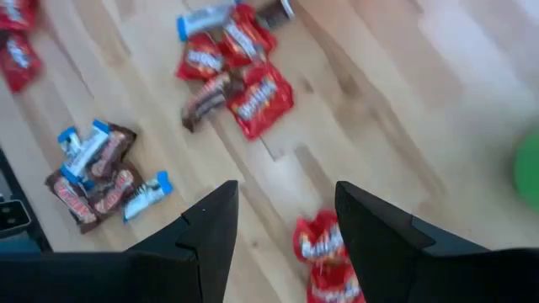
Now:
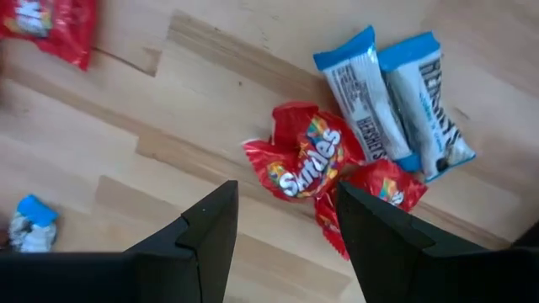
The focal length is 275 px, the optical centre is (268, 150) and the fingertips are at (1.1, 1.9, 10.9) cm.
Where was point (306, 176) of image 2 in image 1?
[317, 249]
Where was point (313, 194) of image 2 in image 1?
[316, 262]
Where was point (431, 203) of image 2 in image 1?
out of view
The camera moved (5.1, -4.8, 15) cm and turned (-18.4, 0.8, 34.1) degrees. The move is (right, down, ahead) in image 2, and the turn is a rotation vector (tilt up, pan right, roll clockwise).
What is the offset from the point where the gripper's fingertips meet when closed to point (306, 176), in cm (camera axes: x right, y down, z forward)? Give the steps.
In image 1: (317, 249)
Lens distortion: small
Without the rotation = (317, 249) rotated by (18.4, -0.8, -34.1) degrees = (331, 121)
Parallax in y = 121 − 176 = -55 px
Pixels from centre = 121 − 150 = -29 px
Depth = (focal length × move down − pixels from centre × move ahead) ÷ parallax = (275 × (-4.8) − (-29) × 15) ÷ (-55) = (-1320 − (-435)) ÷ (-55) = -885 ÷ (-55) = 16.1 cm
Right of the camera = (x − centre x) × depth ÷ focal length = (306 − 268) × 16.1 ÷ 275 = 2.2 cm
Down from the camera = (y − centre y) × depth ÷ focal length = (176 − 150) × 16.1 ÷ 275 = 1.5 cm
Offset = (right, down, depth) − fingertips = (2.2, 1.5, 16.1) − (1.1, 1.9, 10.9) = (1.1, -0.4, 5.2) cm
Is that point where the fingertips would close? no
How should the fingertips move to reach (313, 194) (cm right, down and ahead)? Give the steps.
In image 1: (316, 262)
Lens distortion: small
Without the rotation = (316, 262) rotated by (18.4, -0.8, -34.1) degrees = (336, 131)
Parallax in y = 131 − 194 = -63 px
Pixels from centre = 131 − 150 = -19 px
Depth = (focal length × move down − pixels from centre × move ahead) ÷ parallax = (275 × (-4.8) − (-19) × 15) ÷ (-63) = (-1320 − (-285)) ÷ (-63) = -1035 ÷ (-63) = 16.4 cm
Right of the camera = (x − centre x) × depth ÷ focal length = (313 − 268) × 16.4 ÷ 275 = 2.7 cm
Down from the camera = (y − centre y) × depth ÷ focal length = (194 − 150) × 16.4 ÷ 275 = 2.6 cm
Offset = (right, down, depth) − fingertips = (2.7, 2.6, 16.4) − (1.1, 1.9, 10.9) = (1.6, 0.7, 5.5) cm
Is that point where the fingertips would close? no
